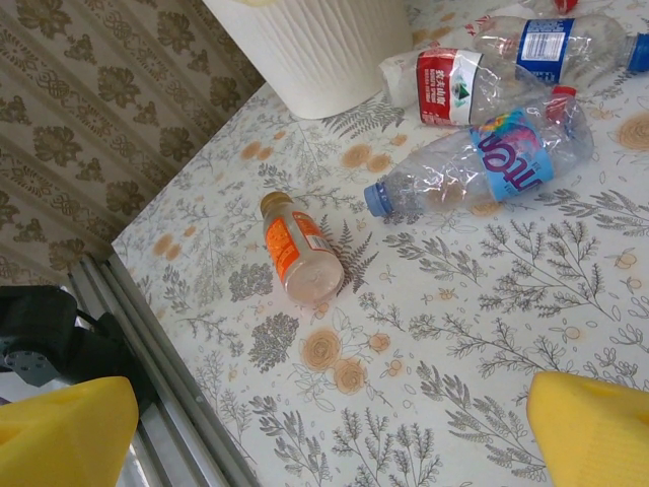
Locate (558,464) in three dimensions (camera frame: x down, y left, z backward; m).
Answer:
(0.047, -0.050, -0.084)

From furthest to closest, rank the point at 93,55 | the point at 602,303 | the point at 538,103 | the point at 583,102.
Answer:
the point at 93,55, the point at 583,102, the point at 538,103, the point at 602,303

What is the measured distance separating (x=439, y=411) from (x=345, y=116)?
0.41 meters

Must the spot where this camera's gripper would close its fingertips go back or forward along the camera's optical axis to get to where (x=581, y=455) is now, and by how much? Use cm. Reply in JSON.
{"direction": "back", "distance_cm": 1.7}

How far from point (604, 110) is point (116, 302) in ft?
2.13

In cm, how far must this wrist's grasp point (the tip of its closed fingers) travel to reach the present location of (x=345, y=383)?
25.7

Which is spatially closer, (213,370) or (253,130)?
(213,370)

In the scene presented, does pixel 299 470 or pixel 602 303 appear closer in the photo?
pixel 602 303

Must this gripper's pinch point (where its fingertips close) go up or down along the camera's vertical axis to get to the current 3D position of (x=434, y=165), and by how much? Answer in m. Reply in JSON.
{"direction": "up", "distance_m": 0.105}

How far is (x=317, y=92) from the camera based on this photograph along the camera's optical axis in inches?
21.40

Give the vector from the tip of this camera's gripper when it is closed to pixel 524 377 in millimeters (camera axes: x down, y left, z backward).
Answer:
(58, -136, -180)

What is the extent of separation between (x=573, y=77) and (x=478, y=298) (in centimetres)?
24.5

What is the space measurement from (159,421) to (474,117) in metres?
0.46

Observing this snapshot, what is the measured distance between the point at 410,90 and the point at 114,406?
462mm

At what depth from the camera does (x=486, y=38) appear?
16.02 inches

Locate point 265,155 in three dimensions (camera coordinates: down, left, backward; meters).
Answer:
(-0.134, 0.096, -0.609)

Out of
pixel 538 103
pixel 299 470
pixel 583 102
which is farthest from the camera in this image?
pixel 583 102

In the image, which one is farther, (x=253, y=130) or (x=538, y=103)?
(x=253, y=130)

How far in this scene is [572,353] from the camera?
267 millimetres

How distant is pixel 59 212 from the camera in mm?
677

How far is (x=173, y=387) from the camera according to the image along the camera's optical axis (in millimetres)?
431

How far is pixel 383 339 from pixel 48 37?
0.66 m

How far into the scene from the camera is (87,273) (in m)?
0.68

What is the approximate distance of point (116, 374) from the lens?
0.45m

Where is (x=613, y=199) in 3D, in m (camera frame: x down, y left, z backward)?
(-0.035, -0.228, -0.313)

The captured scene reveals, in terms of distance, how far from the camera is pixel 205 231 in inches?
22.52

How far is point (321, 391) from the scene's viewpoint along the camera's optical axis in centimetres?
34.2
